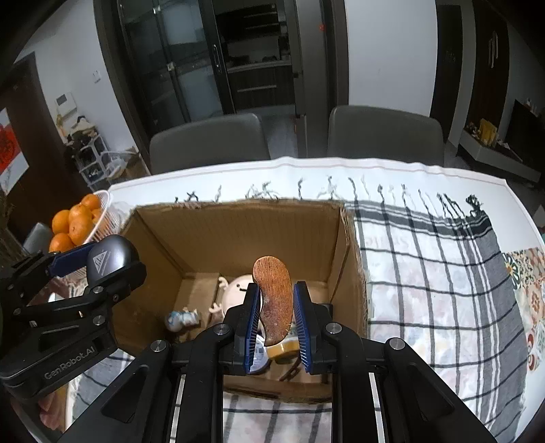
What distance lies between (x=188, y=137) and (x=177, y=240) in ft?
1.305

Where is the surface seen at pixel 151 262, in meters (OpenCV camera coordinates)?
(-0.159, 0.035, 0.233)

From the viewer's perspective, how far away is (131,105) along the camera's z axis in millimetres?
1059

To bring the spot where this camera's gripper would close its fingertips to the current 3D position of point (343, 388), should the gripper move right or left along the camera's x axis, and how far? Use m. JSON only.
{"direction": "right", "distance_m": 0.020}

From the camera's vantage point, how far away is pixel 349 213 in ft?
0.526

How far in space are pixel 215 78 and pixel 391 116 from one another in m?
1.112

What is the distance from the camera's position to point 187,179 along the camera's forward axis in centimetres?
49.6

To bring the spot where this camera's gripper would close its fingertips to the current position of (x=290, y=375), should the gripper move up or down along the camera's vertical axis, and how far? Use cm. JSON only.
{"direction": "down", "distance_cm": 12.8}

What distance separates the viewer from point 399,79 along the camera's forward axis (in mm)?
818

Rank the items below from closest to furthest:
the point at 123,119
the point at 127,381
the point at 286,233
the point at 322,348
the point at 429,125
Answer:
the point at 127,381
the point at 322,348
the point at 286,233
the point at 429,125
the point at 123,119

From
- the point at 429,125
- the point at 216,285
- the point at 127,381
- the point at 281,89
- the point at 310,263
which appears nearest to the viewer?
the point at 127,381

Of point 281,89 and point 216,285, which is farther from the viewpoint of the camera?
point 281,89

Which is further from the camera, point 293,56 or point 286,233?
point 293,56

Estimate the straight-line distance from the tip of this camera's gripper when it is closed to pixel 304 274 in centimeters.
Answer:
13.9

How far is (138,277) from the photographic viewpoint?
0.125 m

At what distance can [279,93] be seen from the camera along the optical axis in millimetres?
2569

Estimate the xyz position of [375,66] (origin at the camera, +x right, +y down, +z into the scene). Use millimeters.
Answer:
(564, -941, 794)

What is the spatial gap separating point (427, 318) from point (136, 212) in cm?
39.9

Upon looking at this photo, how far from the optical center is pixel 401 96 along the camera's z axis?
901 mm

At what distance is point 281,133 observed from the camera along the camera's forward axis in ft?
7.324

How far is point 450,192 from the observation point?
364 millimetres

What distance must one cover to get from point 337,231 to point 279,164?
33.1cm

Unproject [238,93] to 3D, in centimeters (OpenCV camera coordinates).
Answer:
(-55.2, -210.7, 258.4)

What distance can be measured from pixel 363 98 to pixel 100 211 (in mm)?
1350

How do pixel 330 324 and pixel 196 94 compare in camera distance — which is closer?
pixel 330 324

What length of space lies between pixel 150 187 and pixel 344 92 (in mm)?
1114

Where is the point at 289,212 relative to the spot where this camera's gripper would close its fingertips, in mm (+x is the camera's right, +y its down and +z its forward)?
(11, -55, 52)
